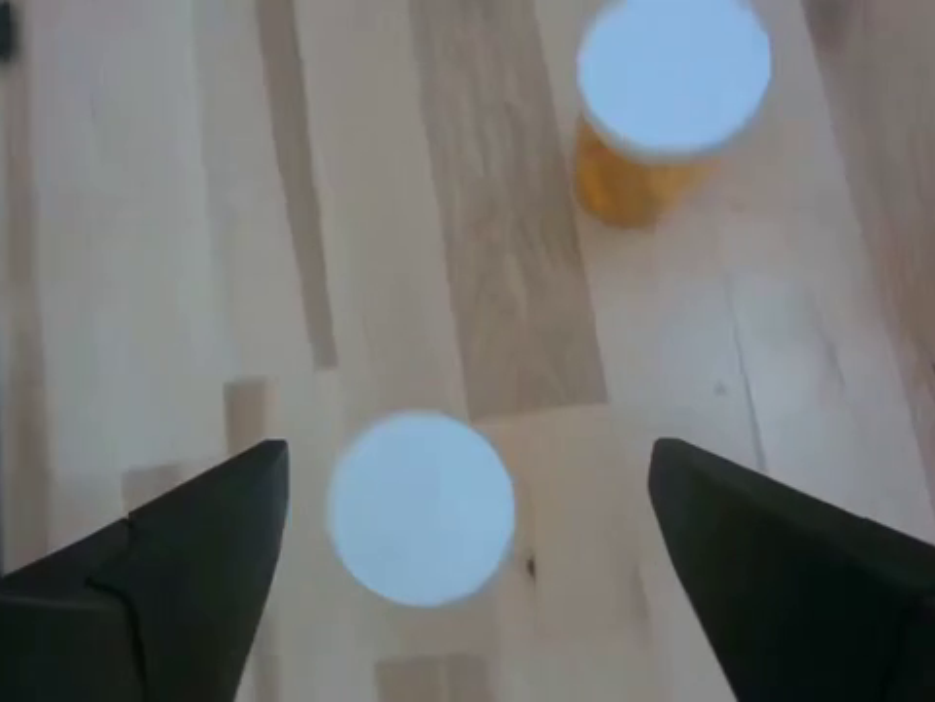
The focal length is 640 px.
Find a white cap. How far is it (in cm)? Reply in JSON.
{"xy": [674, 55], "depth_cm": 15.3}
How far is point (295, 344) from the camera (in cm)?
23.1
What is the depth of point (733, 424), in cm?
20.1
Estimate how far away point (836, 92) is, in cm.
20.9
